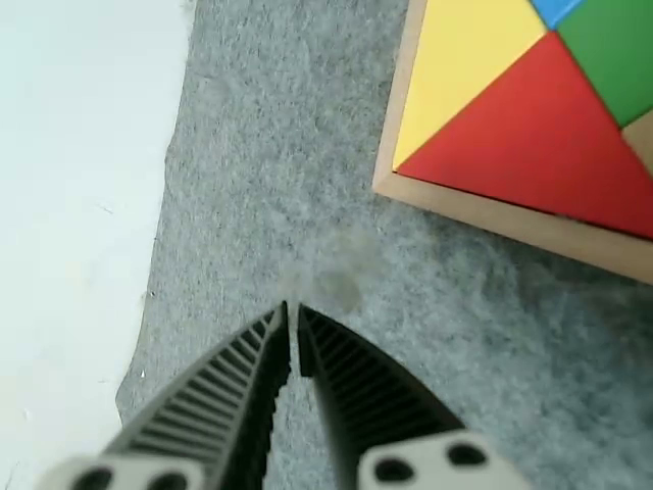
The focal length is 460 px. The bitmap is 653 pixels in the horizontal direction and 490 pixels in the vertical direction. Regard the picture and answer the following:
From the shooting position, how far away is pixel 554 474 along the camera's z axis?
0.127 m

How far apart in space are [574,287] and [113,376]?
1.622 ft

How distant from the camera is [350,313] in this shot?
0.626ft

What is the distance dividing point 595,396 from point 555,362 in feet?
0.041

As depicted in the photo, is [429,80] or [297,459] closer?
[429,80]

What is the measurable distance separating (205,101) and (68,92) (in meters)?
0.149

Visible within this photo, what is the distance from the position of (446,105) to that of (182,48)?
13.29 inches

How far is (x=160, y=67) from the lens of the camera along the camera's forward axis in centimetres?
41.8

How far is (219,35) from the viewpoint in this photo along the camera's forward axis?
320 millimetres

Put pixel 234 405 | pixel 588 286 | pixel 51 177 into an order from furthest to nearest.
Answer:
pixel 51 177
pixel 588 286
pixel 234 405

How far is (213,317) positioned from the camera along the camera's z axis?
0.288 meters

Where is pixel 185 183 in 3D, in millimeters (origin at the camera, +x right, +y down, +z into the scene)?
(-99, -43, 349)

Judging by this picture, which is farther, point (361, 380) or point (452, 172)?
point (452, 172)

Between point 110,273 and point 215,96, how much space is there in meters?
0.240

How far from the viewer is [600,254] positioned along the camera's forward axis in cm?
11.5

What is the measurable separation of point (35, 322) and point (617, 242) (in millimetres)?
484

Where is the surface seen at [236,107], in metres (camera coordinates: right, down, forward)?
(-0.050, -0.083, 0.292)

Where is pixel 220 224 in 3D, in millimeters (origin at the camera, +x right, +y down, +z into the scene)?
(-60, -10, 289)

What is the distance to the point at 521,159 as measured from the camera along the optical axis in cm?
13.0

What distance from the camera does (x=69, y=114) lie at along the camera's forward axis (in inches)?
15.79

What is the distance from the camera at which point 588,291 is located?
125 millimetres

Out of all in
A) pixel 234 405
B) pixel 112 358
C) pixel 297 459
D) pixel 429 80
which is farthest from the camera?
pixel 112 358

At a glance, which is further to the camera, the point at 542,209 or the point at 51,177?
the point at 51,177
